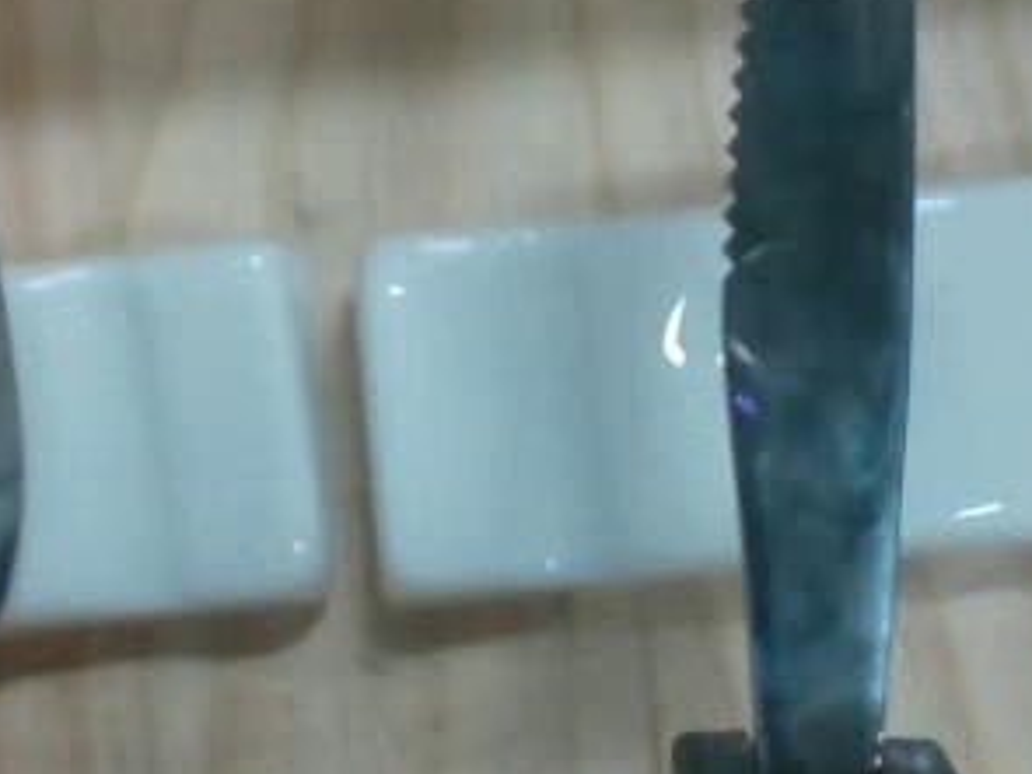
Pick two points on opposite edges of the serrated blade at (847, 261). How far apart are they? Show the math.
Actual size ~ 1.4 cm
Opposite edges: (733, 260), (911, 263)
Apparent size = sqrt((911 - 733)**2 + (263 - 260)**2) = 178 px
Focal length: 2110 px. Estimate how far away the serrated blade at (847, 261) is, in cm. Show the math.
Distance from the camera = focal length * actual size / apparent size = 2110 * 1.4 / 178 = 16.6 cm
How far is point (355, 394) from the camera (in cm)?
27.1
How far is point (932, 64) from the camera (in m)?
0.279
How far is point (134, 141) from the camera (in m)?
0.281
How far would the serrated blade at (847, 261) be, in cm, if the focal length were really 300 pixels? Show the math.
Distance from the camera = focal length * actual size / apparent size = 300 * 1.4 / 178 = 2.4 cm
